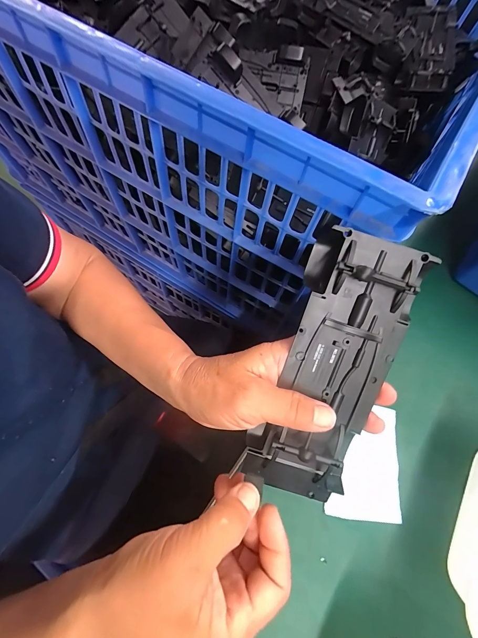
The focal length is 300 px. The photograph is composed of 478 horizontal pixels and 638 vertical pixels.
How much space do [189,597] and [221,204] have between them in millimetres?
372

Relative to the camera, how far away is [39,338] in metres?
0.23

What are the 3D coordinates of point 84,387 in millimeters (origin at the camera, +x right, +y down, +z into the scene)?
(-169, 75, 326)

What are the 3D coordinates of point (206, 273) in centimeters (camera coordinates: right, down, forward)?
(-6.5, -9.0, 58.8)

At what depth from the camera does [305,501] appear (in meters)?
0.27

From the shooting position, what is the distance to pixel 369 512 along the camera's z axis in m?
0.27

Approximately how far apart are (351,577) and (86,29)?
1.796ft

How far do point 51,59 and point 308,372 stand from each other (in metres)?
0.43

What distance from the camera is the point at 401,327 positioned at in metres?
0.20

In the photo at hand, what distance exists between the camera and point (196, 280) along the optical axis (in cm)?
65.8

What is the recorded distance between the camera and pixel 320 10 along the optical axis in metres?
0.43

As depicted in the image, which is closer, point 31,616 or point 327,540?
point 31,616

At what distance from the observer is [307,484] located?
0.748 ft

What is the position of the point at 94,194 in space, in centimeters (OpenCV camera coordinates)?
(-27.3, -23.5, 56.2)

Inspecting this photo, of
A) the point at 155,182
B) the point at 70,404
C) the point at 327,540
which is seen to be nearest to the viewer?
the point at 327,540

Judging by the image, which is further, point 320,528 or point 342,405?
point 320,528

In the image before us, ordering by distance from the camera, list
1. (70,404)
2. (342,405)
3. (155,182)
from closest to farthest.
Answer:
(342,405) → (70,404) → (155,182)

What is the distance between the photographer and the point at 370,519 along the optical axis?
27.1 cm

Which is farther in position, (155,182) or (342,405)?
(155,182)

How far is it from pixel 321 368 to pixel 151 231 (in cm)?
45.1

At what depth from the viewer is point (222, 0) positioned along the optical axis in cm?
43.5

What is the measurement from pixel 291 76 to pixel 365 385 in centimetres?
41.2

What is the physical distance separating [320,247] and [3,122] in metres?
0.64
